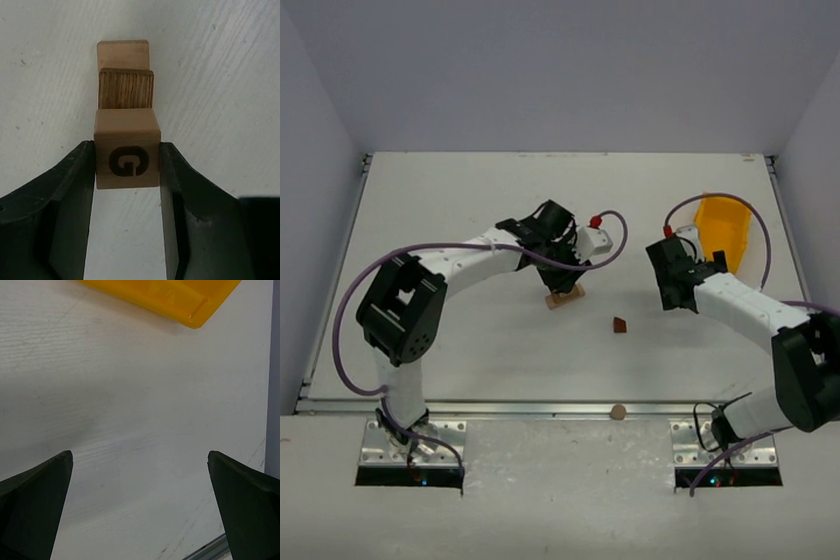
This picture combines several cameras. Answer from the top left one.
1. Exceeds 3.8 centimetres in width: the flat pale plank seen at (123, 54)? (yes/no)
no
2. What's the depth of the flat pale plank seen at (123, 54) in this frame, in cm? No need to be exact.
18 centimetres
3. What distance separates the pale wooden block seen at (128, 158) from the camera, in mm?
147 millimetres
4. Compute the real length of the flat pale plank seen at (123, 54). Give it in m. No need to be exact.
0.03 metres
